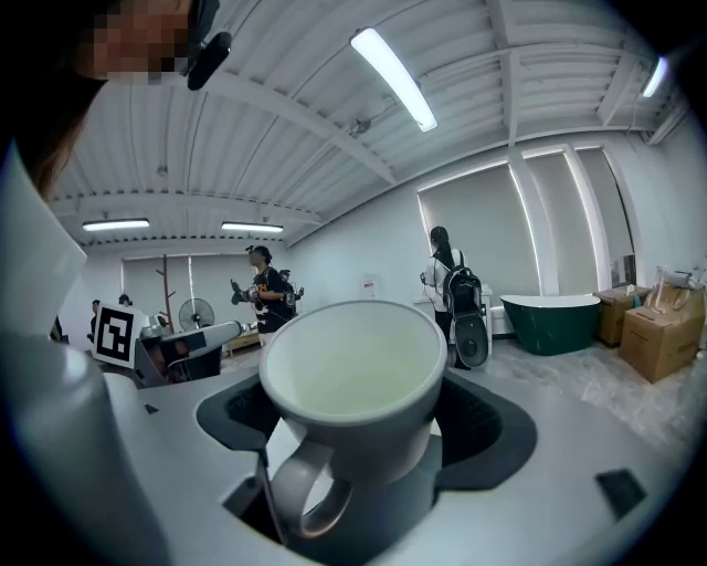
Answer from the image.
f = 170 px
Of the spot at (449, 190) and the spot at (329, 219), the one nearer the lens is the spot at (449, 190).
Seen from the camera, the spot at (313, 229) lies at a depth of 14.5 ft.
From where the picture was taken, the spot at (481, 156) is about 6.6 ft away.
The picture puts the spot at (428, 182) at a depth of 8.7 ft.
